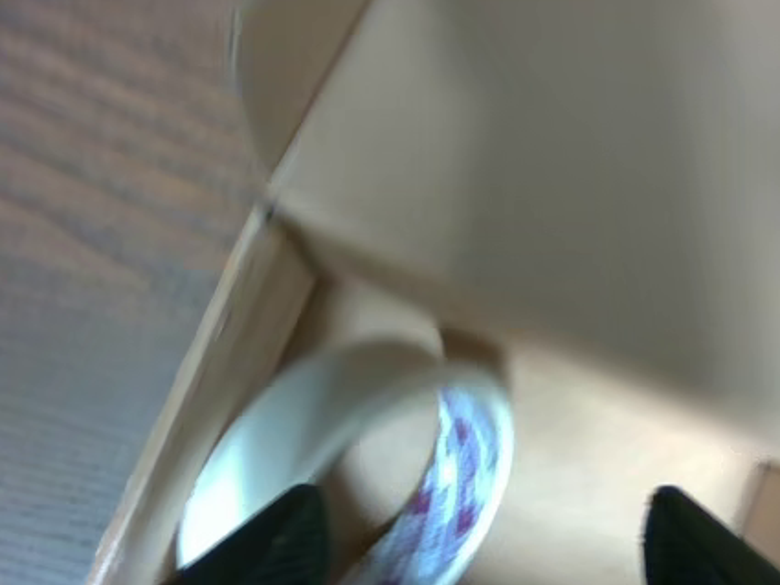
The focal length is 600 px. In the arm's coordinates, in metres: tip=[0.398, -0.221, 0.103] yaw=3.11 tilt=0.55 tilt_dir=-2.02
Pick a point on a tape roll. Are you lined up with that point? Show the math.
Tape roll: at (434, 527)
Spot straight below the gripper: (399, 418)
Offset right in the picture ≈ 0.011 m
Offset up in the picture ≈ -0.035 m
Picture right, in the arm's axes = (cos(yaw), sin(yaw)) = (cos(3.11), sin(3.11)) = (-1.000, 0.032)
Picture up, in the arm's axes = (-sin(yaw), cos(yaw)) = (-0.032, -1.000)
Move = offset right × picture right + offset up × picture up = 0.011 × (-1.000, 0.032) + (-0.035) × (-0.032, -1.000) = (-0.010, 0.035) m
Target = tip + move = (0.398, -0.221) + (-0.010, 0.035) = (0.388, -0.186) m
Distance to move = √((-0.010)² + 0.035²) = 0.036 m
Lined up (within 0.02 m)? 0.036 ≥ 0.02, so no
